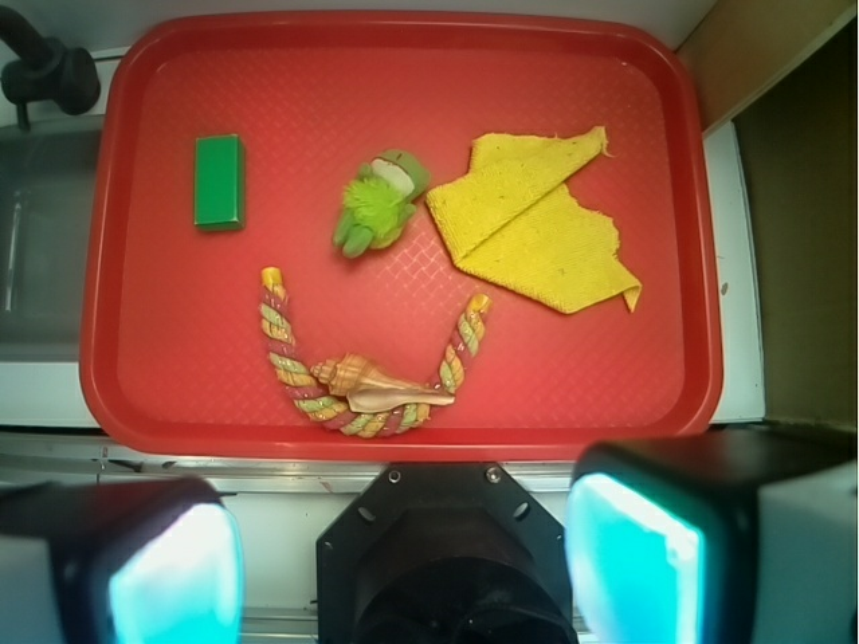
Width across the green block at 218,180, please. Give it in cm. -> Around 3.3 cm
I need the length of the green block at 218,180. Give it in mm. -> Around 64 mm
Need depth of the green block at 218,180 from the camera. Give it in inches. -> Around 11.3 in
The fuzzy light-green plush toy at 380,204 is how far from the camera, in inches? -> Around 10.7 in
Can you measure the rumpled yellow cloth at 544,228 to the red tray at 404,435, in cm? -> Around 16.7 cm
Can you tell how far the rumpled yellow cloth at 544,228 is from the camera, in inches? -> Around 11.8 in
